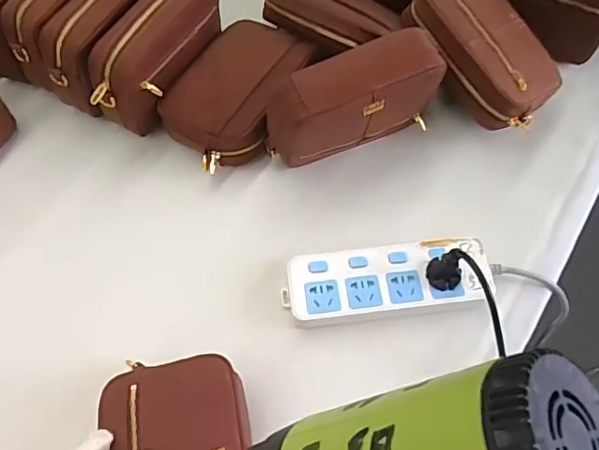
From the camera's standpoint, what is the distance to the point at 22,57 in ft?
2.042

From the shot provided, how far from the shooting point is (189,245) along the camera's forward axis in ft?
1.987

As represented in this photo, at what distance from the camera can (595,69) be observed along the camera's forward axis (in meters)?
0.676

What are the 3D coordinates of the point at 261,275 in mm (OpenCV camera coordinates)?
(-41, 55, 581)

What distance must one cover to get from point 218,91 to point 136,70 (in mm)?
89

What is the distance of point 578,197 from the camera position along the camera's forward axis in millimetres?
604

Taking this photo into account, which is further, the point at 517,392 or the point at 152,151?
the point at 152,151

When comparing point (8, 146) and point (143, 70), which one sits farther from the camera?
point (8, 146)

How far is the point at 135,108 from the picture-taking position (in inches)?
23.94

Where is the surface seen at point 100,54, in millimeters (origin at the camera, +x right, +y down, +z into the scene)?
(-212, -181, 573)

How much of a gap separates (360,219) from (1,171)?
419mm

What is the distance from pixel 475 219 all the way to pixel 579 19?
0.290 m

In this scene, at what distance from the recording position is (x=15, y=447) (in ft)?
1.678

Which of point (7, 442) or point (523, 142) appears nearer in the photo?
point (7, 442)

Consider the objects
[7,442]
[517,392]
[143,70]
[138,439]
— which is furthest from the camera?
[143,70]

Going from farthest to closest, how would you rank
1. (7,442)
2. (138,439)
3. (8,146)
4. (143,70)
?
(8,146) → (143,70) → (7,442) → (138,439)

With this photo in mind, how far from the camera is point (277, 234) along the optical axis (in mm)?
603

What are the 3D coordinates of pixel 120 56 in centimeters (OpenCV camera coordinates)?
(-18.7, -17.7, 56.5)

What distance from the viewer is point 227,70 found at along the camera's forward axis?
625 mm

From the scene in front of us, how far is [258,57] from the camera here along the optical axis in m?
0.639

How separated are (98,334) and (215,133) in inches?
9.77

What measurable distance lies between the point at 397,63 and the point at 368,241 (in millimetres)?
191

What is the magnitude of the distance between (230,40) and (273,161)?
167mm
